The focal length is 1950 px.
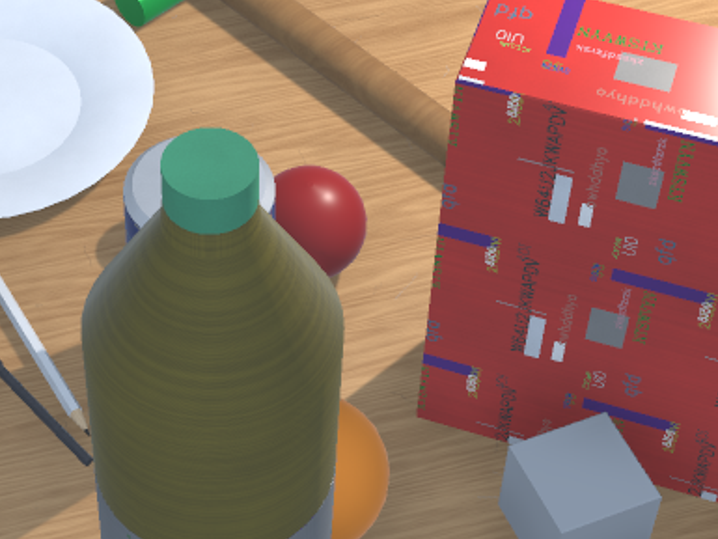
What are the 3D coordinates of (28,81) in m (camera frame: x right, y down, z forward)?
(-0.177, -0.101, 1.038)

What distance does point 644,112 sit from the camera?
73.7cm

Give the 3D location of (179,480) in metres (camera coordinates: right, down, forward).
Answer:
(-0.059, 0.070, 0.645)

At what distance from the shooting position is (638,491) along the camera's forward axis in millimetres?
837

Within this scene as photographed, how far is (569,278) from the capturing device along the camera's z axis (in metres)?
0.809

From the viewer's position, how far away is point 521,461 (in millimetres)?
844

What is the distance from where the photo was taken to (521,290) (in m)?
0.824

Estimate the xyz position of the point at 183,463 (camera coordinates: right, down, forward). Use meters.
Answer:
(-0.057, 0.063, 0.637)

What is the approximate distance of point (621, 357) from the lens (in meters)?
0.837

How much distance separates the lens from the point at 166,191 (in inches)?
23.12

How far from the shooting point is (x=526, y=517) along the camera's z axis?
33.71 inches

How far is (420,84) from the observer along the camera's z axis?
3.460 feet
